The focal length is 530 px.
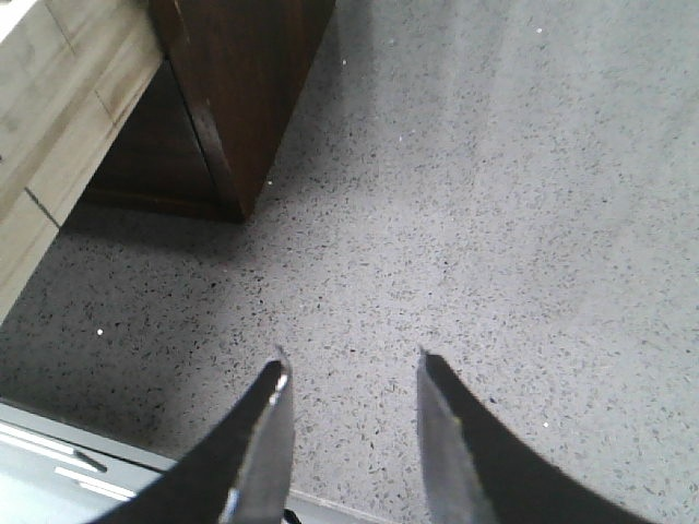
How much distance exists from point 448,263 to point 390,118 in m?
0.130

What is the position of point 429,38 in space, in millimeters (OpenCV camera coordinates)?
(62, -173, 439)

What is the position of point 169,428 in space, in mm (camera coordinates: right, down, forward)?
(-89, 86, 260)

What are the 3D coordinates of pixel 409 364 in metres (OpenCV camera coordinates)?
(0.028, 0.058, 0.273)

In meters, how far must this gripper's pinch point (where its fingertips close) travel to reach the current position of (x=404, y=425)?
0.150

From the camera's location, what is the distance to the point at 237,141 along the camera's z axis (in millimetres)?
295

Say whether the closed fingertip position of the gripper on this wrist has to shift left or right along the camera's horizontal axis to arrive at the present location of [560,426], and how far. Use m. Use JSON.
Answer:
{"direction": "right", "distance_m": 0.096}

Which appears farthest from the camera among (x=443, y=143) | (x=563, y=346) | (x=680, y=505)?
(x=443, y=143)

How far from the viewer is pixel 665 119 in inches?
14.55

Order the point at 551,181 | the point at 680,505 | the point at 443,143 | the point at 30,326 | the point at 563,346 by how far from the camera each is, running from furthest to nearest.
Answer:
the point at 443,143 > the point at 551,181 > the point at 30,326 > the point at 563,346 > the point at 680,505

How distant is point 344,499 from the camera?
23.9 centimetres

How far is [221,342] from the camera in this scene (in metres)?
0.286

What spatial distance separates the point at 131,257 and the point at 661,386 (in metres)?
0.293

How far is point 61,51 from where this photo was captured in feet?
0.588

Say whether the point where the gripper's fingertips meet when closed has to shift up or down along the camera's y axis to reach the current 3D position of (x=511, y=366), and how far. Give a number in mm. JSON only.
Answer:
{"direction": "down", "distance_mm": 26}

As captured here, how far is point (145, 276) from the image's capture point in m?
0.312

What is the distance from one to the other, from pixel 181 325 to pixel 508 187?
21.4cm

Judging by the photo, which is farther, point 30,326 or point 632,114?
point 632,114

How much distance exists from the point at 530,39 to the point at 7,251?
1.312ft

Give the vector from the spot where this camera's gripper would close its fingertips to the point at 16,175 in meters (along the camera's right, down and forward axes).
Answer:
(-0.107, -0.055, 0.052)

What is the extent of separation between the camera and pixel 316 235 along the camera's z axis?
1.064ft

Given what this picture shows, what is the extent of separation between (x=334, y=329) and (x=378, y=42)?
0.263 m

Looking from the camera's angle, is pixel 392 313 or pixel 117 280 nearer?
pixel 392 313

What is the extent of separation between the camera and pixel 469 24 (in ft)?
1.470

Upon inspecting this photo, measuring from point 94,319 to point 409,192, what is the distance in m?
0.199

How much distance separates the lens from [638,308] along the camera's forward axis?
0.935ft

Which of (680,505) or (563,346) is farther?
(563,346)
